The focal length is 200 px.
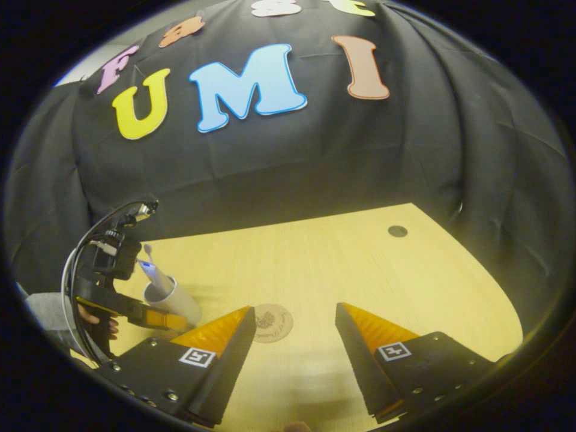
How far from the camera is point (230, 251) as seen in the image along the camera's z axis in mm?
497

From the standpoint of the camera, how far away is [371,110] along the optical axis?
46.9cm

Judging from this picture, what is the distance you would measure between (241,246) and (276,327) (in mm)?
297

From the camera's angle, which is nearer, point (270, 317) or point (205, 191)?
point (270, 317)

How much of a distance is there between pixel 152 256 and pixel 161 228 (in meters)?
0.201

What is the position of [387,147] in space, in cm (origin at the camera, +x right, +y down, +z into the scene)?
(31.6, -25.0, 52.2)

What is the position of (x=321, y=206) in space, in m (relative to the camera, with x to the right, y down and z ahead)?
(0.109, -0.037, 0.623)

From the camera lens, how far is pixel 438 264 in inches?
12.04

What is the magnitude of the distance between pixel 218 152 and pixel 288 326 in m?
0.581

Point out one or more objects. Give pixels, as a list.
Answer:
- sleeve (47, 312)

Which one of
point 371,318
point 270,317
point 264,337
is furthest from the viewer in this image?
point 270,317

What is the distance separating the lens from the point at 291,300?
317mm

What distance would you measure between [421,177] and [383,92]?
0.352 metres

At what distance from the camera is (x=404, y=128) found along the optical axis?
1.578ft

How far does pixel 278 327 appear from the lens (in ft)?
0.857

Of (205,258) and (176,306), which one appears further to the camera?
(205,258)

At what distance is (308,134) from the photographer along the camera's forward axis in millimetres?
521

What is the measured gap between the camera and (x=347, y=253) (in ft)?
1.365
